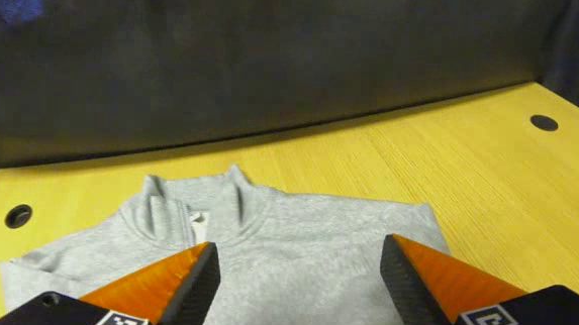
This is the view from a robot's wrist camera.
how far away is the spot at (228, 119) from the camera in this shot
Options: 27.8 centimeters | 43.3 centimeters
43.3 centimeters
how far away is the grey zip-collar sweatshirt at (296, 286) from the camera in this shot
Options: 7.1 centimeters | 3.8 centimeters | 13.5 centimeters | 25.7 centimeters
25.7 centimeters
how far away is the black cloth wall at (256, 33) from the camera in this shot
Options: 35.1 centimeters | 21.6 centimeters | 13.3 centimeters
35.1 centimeters
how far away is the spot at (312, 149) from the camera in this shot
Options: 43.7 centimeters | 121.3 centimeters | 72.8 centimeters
43.7 centimeters
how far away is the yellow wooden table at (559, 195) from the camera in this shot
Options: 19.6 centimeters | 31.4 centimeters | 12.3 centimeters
31.4 centimeters
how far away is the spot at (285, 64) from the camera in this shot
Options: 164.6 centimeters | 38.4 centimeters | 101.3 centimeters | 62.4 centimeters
38.4 centimeters
